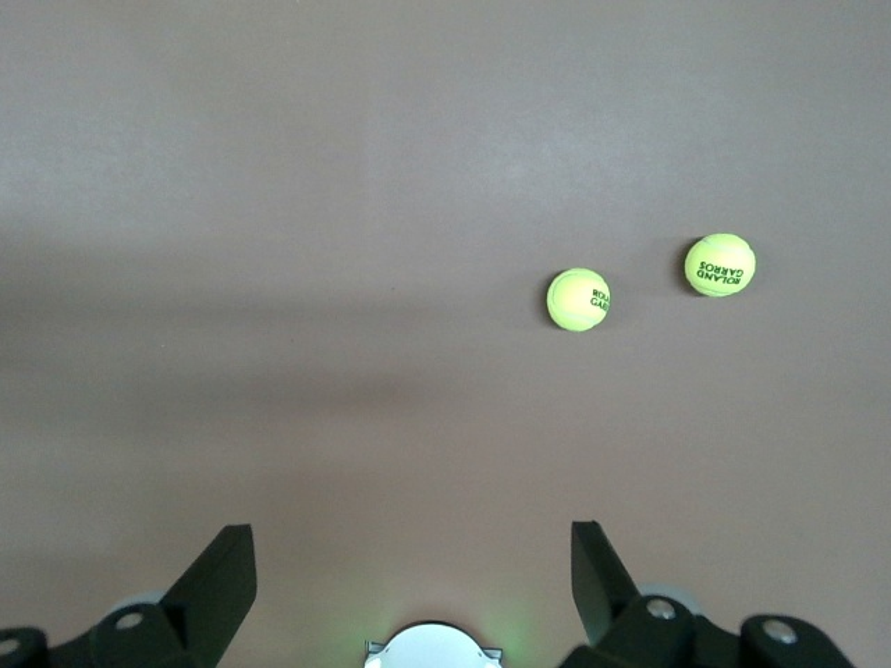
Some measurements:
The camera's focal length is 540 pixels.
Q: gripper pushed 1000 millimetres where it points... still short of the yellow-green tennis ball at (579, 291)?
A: nope
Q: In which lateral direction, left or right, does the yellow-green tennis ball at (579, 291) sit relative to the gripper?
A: Right, judging by the image.
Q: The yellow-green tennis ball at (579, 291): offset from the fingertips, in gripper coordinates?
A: Move the gripper 153 millimetres to the right, 59 millimetres up and 412 millimetres forward.
